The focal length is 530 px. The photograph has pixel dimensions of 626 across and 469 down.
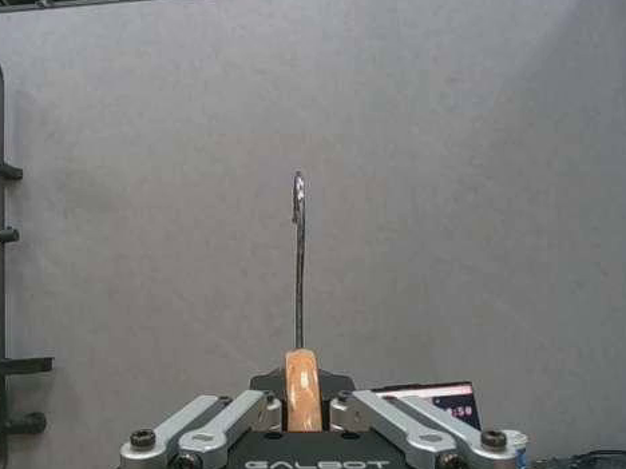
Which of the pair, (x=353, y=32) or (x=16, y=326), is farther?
(x=353, y=32)

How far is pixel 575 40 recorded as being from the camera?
63.97 inches

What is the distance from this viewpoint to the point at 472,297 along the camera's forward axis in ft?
4.859

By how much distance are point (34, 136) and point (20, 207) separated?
21.7cm

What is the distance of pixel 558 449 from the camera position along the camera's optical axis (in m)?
1.418

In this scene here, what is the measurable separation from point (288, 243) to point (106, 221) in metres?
0.537

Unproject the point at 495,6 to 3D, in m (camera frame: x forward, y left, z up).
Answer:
(1.635, -0.539, 0.679)

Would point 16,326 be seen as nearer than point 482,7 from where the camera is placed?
Yes

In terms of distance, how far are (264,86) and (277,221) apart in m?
0.407

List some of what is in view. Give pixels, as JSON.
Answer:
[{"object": "metal hook", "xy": [298, 249]}]

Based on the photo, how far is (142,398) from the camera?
139.3cm

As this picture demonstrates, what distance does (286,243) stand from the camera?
144.2 cm

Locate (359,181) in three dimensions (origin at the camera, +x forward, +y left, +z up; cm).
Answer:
(152.6, -13.0, 15.1)

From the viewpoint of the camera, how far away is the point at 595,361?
1.464 m

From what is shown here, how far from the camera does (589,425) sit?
143.3 cm

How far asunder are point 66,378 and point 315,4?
131.2 centimetres

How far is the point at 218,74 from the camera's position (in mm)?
1564
